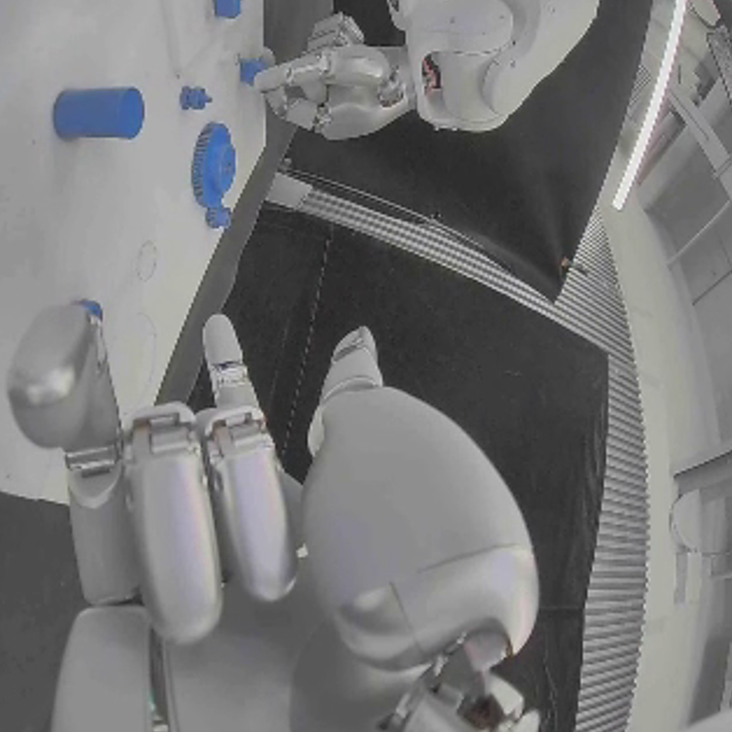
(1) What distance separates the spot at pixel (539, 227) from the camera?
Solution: Roughly 108.5 centimetres.
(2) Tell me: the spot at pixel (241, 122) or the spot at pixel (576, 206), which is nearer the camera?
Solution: The spot at pixel (241, 122).
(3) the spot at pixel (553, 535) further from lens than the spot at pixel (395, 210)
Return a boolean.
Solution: False
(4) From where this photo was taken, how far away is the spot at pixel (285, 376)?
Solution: Roughly 82.5 centimetres.
